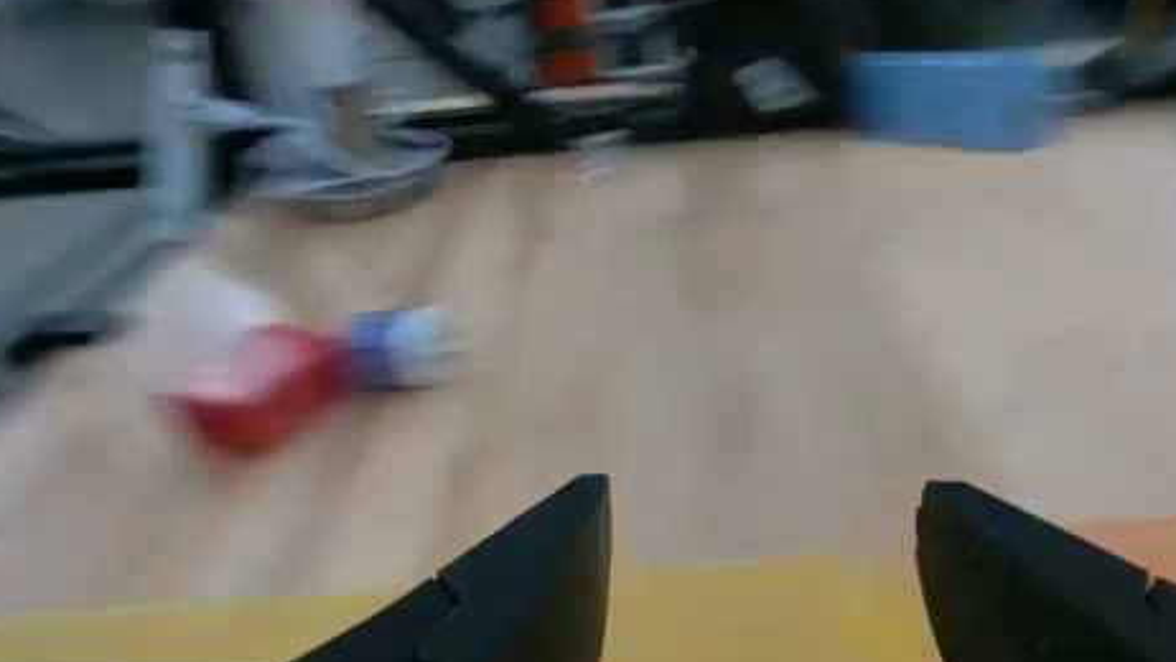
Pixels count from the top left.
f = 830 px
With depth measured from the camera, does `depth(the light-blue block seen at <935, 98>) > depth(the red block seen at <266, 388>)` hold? Yes
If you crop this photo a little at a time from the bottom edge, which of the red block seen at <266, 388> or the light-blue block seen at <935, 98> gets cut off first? The red block
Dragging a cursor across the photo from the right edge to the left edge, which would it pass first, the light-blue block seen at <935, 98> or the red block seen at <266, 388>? The light-blue block
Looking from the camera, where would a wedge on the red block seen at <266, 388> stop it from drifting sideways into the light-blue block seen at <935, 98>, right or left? Right
